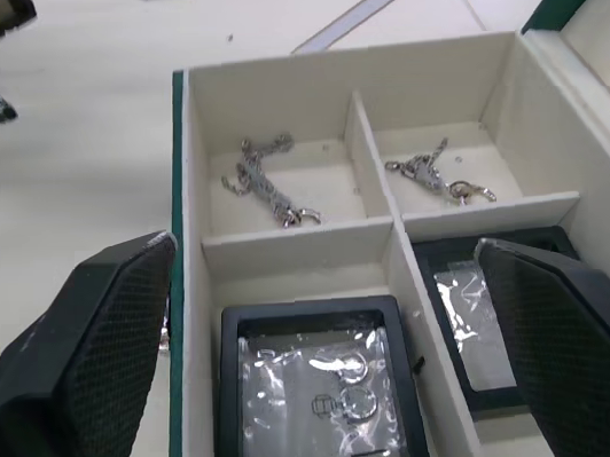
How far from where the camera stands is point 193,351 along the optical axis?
0.437 ft

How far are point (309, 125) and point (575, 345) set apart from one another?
18.7 centimetres

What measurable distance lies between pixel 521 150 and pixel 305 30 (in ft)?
0.584

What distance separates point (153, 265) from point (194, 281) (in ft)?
0.200

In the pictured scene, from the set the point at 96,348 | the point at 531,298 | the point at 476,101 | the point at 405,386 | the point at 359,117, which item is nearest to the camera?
the point at 96,348

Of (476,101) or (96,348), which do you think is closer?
(96,348)

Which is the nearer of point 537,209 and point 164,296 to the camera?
point 164,296

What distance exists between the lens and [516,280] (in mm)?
90

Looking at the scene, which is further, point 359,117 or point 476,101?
point 476,101

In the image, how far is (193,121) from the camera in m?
0.198

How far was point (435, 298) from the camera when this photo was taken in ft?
0.598

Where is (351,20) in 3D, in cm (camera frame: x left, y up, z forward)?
(-3.4, 15.4, 32.6)

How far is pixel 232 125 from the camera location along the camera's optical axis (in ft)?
0.756

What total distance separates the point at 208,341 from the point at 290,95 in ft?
0.412

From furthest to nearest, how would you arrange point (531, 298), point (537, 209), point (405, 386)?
point (537, 209) > point (405, 386) > point (531, 298)

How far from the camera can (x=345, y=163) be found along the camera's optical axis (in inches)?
9.50

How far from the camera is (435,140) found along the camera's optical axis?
249 mm

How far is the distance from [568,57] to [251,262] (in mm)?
171

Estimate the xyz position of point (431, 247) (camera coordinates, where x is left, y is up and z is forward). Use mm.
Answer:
(-54, -8, 194)

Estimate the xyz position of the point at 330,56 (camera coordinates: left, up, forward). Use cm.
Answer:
(-1.2, 8.0, 20.7)

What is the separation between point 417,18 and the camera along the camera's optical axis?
32.4 centimetres

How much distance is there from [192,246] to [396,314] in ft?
0.269

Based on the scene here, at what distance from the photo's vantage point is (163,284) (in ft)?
0.313
